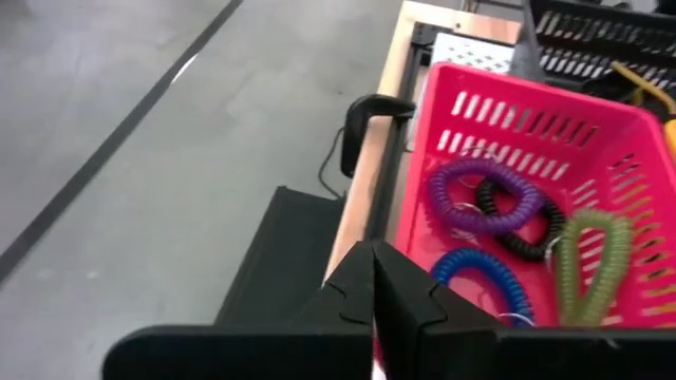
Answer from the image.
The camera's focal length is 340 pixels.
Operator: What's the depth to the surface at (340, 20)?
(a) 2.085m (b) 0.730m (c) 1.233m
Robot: (a) 2.085m
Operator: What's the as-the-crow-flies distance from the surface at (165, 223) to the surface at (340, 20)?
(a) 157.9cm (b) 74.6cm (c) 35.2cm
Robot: (a) 157.9cm
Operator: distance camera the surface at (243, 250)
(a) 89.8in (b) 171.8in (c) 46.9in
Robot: (c) 46.9in
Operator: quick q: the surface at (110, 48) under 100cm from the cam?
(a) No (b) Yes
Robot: (a) No
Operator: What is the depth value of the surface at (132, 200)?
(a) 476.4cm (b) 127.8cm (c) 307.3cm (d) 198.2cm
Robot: (b) 127.8cm
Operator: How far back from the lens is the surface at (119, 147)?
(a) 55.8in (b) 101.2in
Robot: (a) 55.8in
